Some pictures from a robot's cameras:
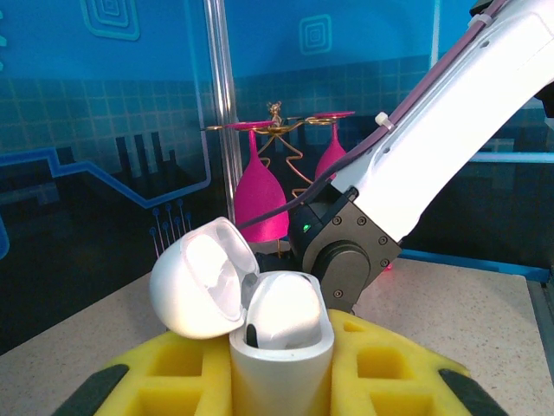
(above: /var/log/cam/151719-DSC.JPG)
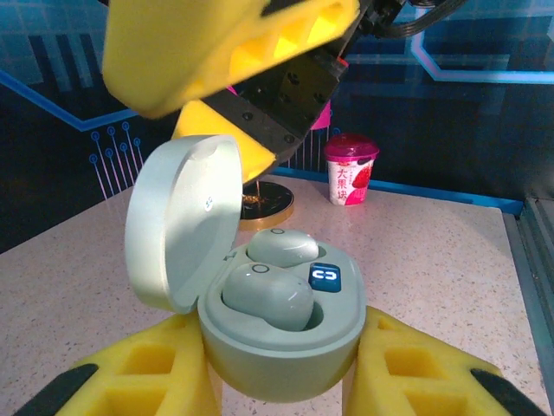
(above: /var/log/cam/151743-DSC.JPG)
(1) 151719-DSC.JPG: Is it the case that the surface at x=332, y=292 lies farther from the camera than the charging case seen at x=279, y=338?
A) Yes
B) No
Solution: A)
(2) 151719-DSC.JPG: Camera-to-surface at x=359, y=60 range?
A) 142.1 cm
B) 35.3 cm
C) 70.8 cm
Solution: C)
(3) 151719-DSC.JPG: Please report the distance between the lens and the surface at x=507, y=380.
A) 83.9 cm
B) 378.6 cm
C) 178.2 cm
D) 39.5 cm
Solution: D)
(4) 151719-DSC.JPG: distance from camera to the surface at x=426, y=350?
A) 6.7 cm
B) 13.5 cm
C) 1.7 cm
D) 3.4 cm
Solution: A)
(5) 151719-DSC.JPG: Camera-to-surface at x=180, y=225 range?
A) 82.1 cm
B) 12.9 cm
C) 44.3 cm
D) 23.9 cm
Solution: A)
